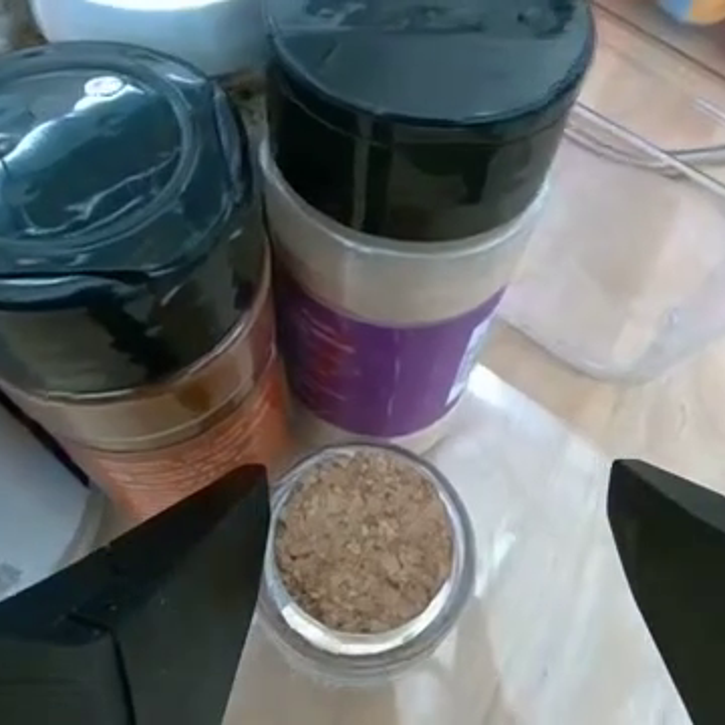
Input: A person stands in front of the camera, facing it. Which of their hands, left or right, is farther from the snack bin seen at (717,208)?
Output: right
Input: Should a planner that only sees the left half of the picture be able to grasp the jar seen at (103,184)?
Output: yes
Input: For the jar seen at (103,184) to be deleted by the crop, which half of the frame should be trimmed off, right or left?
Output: left
